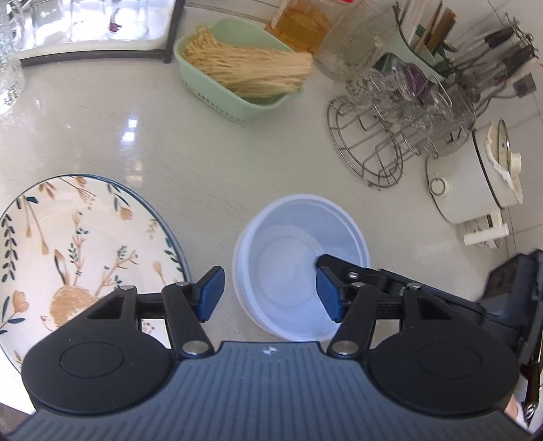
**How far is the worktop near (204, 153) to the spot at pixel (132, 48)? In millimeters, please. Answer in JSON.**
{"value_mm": 179}

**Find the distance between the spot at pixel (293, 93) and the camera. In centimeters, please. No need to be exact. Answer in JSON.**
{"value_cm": 25}

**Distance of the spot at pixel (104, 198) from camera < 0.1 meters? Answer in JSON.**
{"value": false}

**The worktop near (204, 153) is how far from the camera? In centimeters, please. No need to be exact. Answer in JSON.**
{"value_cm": 26}

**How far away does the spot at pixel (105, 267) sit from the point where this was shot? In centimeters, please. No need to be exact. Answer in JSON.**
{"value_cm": 17}

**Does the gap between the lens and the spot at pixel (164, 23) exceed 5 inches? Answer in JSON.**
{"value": true}

